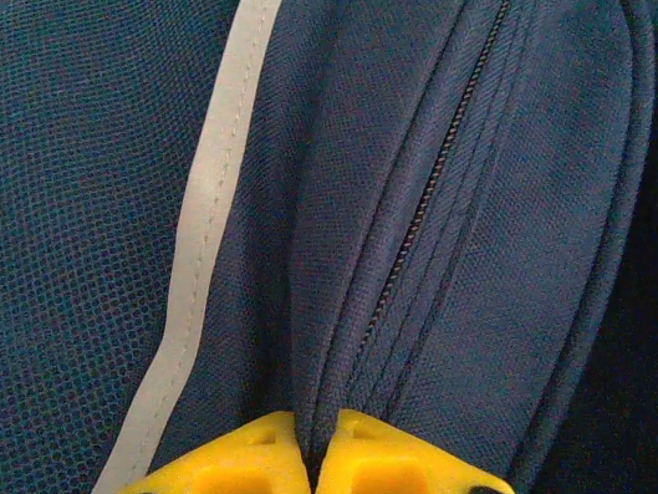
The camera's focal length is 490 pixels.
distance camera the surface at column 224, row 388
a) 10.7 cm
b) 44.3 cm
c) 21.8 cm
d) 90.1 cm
a) 10.7 cm
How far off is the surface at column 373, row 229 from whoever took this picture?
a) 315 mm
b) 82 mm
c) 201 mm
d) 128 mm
b) 82 mm
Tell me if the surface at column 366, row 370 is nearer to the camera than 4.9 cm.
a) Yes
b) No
b) No
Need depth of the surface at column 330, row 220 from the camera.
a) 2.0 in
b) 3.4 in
b) 3.4 in
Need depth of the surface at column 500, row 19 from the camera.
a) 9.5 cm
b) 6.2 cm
a) 9.5 cm
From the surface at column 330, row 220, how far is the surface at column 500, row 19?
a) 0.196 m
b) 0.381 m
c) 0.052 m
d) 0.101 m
c) 0.052 m
